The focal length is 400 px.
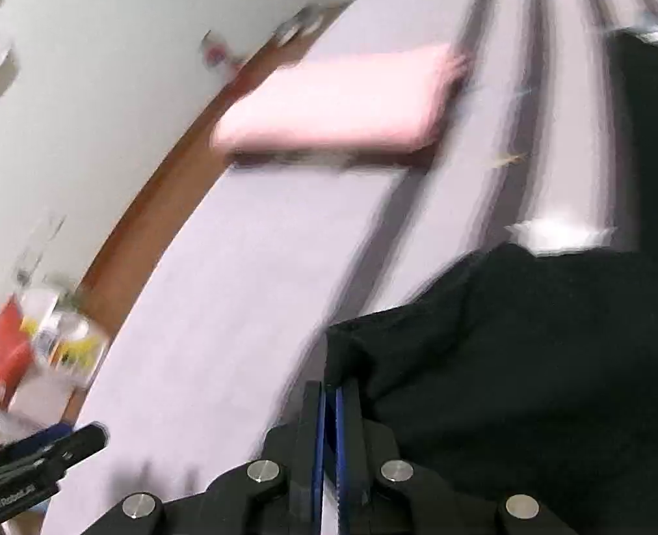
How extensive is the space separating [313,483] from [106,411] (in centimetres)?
41.6

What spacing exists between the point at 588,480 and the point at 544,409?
5.0cm

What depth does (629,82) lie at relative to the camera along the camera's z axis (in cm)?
30.6

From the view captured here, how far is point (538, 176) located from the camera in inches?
11.92

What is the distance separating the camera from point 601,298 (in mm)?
203

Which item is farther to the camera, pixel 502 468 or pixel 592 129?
pixel 592 129

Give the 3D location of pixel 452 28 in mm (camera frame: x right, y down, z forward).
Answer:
(177, -349, 482)

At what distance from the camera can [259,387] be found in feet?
1.03

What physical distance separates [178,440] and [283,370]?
0.13 metres

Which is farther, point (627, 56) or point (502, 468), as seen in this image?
point (627, 56)

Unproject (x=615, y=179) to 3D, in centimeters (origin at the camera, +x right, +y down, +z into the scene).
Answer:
(24.1, -7.7, 26.6)

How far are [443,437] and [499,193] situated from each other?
8.33 inches

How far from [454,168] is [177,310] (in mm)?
320

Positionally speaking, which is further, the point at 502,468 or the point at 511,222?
the point at 511,222

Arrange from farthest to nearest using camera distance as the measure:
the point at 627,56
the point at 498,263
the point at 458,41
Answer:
the point at 458,41 > the point at 627,56 > the point at 498,263

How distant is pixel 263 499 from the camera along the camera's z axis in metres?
0.07

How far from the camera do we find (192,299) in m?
0.41

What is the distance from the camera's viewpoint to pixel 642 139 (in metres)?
0.27

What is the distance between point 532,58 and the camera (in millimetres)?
385

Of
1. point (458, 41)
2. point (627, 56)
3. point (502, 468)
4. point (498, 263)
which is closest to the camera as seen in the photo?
point (502, 468)

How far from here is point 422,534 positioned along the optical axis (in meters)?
0.06

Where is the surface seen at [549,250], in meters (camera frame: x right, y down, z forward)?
(0.164, -0.014, 0.264)

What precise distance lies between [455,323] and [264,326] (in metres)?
0.18
